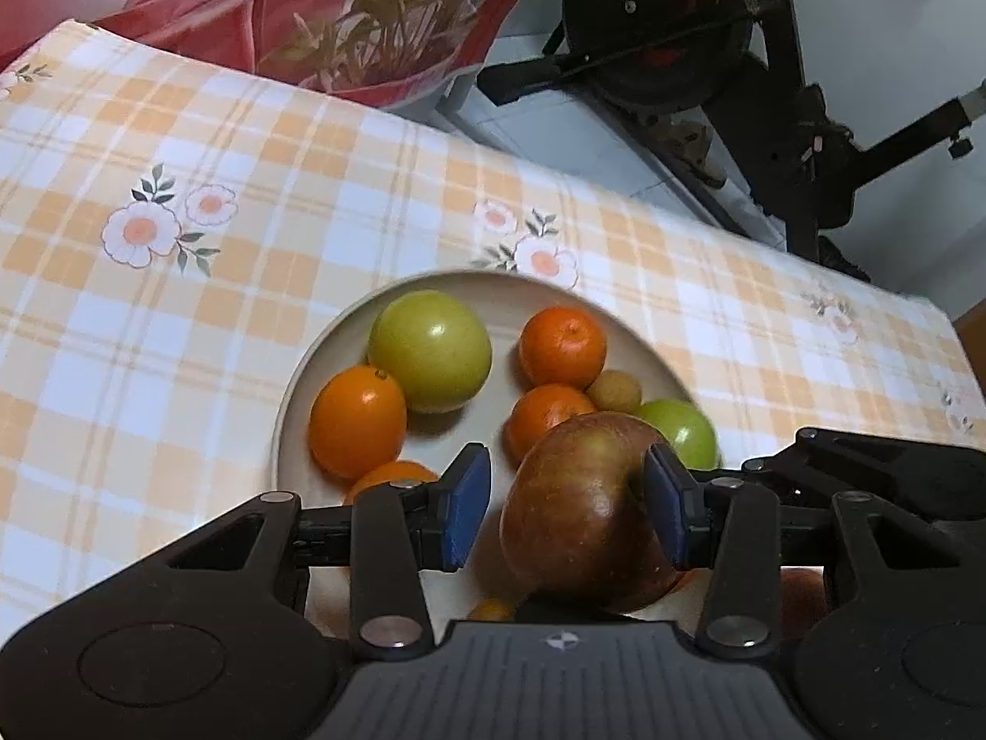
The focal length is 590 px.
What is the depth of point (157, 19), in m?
0.344
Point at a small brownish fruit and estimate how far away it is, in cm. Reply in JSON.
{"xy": [614, 390], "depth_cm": 26.0}
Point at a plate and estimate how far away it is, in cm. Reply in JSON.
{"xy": [288, 416], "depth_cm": 18.7}
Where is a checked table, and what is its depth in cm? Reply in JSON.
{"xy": [105, 338], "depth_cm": 18.6}
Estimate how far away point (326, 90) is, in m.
0.657
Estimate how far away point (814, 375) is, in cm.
39.2
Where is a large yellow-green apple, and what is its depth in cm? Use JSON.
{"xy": [430, 352], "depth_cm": 20.8}
